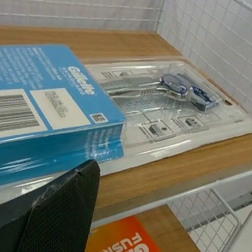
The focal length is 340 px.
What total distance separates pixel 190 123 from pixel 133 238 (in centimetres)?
14.2

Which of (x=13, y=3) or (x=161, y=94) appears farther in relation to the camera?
(x=13, y=3)

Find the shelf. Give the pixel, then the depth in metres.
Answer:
(197, 161), 0.189 metres

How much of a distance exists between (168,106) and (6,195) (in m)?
0.12

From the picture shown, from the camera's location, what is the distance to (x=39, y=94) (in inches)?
6.73

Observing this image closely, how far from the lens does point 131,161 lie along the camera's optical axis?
0.18 m

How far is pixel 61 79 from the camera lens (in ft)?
0.61

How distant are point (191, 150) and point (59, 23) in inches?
6.73

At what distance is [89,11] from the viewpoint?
11.95 inches

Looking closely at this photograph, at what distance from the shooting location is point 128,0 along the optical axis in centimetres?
31.6

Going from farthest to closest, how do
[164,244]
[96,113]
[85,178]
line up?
[164,244]
[96,113]
[85,178]

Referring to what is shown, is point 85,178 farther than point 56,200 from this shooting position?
Yes

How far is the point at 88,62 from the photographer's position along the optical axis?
0.834 feet

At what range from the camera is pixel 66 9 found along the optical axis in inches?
11.51

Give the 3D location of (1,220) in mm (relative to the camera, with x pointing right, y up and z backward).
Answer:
(-30, -23, -88)

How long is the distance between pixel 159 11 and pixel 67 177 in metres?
0.26

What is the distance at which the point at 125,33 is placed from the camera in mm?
316

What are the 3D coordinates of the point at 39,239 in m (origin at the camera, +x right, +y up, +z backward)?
(-0.023, -0.031, -0.095)
